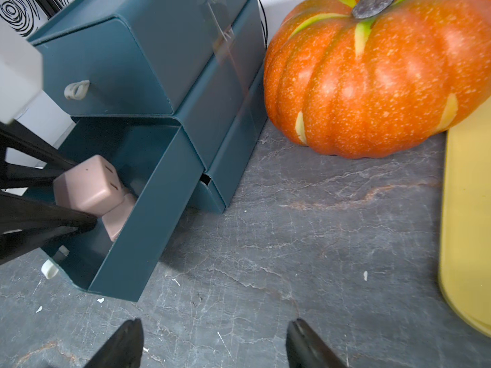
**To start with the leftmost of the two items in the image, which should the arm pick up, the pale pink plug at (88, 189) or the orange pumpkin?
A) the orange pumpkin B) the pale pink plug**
B

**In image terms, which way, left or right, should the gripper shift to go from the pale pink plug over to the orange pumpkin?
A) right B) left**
A

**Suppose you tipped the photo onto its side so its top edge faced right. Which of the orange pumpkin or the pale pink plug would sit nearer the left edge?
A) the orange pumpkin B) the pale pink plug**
B

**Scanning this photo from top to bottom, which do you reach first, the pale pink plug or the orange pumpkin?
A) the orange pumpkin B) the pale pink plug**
A

